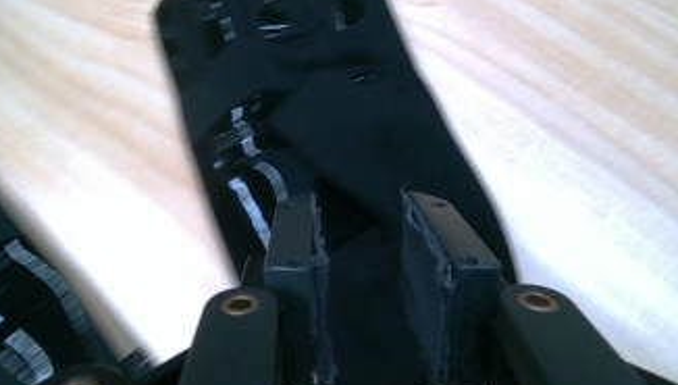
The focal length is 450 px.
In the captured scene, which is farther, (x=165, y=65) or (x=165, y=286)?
(x=165, y=65)

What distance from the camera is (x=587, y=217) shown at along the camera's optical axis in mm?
167

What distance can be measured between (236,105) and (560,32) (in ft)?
0.452

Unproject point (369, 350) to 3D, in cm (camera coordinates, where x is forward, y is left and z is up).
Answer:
(14.8, -1.0, -5.2)

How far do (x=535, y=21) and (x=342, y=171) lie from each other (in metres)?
0.106

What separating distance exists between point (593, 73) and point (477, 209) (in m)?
0.076

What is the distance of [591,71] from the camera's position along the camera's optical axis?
18.5 centimetres

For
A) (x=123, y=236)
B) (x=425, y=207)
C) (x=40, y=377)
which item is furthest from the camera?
(x=123, y=236)

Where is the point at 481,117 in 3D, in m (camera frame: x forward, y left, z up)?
(0.182, -0.056, 0.030)

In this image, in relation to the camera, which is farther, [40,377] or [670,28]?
[670,28]

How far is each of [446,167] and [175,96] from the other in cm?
11.7

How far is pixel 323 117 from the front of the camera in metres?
0.179

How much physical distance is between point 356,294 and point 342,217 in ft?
0.095

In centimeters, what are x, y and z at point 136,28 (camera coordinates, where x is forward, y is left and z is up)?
(20.7, 9.5, 7.7)

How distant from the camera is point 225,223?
0.173 metres

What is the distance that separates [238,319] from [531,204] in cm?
13.6

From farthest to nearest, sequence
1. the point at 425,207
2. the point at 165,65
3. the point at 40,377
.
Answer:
the point at 165,65
the point at 40,377
the point at 425,207

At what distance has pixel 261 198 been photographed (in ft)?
0.560

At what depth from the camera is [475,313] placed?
0.240 ft

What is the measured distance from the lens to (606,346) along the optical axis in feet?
0.195

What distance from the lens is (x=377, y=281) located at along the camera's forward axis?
0.160 m

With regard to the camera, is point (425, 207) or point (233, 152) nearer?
point (425, 207)

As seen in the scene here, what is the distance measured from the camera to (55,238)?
178mm
